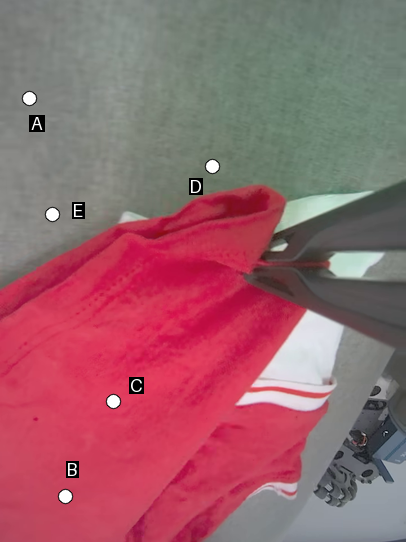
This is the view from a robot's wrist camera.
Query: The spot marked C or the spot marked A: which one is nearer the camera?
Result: spot marked A
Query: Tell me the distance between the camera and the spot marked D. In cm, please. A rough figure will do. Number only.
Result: 11
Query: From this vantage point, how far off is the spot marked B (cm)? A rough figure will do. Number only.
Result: 16
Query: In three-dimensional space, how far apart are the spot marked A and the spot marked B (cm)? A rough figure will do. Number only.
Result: 20
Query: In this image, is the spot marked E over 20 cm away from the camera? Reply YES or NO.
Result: NO
